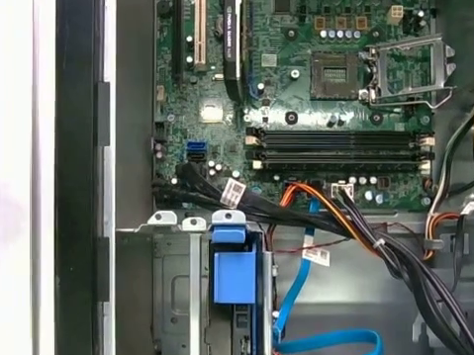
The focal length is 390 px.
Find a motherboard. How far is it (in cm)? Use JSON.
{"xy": [279, 81], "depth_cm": 34.5}
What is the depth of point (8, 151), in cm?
36.2
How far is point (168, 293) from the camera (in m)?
0.357
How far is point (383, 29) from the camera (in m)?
0.345
